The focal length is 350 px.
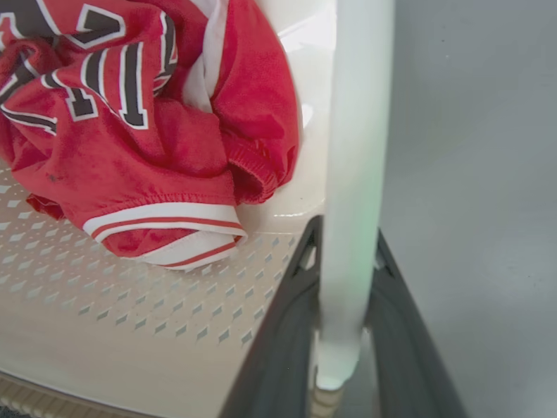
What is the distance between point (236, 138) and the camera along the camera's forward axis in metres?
0.25

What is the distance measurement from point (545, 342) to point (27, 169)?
439 mm

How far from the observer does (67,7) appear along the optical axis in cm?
20.9

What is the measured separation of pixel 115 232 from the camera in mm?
232

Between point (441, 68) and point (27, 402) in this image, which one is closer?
point (27, 402)

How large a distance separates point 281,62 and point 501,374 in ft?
1.18

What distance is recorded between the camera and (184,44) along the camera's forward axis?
24.6 cm

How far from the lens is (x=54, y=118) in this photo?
0.22 m

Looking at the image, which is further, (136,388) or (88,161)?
(88,161)

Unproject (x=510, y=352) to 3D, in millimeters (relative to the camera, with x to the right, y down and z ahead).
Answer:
(227, 143, 311)

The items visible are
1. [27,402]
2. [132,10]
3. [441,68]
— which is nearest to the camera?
[27,402]

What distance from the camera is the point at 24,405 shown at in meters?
0.17

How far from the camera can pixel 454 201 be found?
0.967ft

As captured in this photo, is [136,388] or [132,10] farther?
[132,10]

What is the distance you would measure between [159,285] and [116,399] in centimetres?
8.3

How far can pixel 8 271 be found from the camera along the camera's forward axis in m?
0.24

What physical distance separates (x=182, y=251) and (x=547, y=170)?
29.3cm

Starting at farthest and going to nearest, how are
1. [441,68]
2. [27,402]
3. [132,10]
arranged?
[441,68]
[132,10]
[27,402]

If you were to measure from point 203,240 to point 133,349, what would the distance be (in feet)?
0.24

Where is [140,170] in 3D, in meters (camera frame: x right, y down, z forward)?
(-0.079, -0.023, 0.216)

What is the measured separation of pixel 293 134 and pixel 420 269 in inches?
7.16

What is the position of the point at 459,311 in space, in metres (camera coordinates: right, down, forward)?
(0.176, 0.101, 0.318)

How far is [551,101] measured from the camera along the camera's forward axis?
9.68 inches
